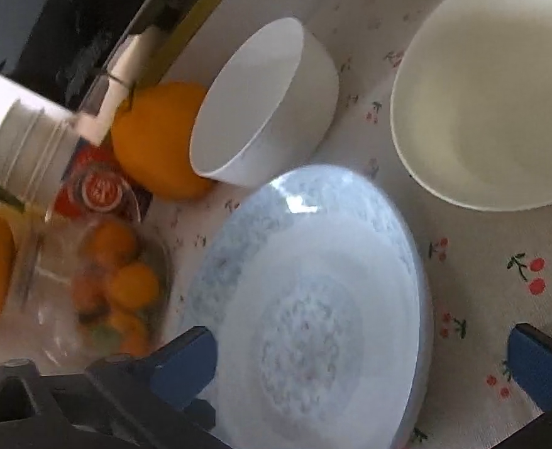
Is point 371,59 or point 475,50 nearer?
point 475,50

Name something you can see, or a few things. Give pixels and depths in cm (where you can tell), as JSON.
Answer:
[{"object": "large cream bowl", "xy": [538, 77], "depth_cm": 16.9}, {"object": "white bowl", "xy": [268, 103]}, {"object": "pale blue patterned plate", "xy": [312, 305], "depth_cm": 22.2}]

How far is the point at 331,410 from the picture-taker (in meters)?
0.190

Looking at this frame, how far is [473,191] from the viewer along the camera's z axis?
0.462ft

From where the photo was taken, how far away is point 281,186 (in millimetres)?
241

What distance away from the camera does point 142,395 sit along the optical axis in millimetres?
81

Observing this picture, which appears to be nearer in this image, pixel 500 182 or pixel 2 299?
pixel 500 182

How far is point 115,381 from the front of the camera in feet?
0.278

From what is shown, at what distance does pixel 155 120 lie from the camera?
0.326 meters

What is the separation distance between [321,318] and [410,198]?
0.069 metres

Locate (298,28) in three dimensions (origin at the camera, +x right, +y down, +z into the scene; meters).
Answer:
(0.010, -0.112, 0.254)

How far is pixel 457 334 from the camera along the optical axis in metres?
0.162

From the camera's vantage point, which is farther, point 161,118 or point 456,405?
point 161,118

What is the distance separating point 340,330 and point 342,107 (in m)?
0.136

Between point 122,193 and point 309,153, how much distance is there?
215 millimetres

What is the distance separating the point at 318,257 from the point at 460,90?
10.4cm

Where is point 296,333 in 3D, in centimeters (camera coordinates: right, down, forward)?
(0.9, 5.3, 22.4)

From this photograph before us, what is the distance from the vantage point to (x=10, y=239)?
319 millimetres
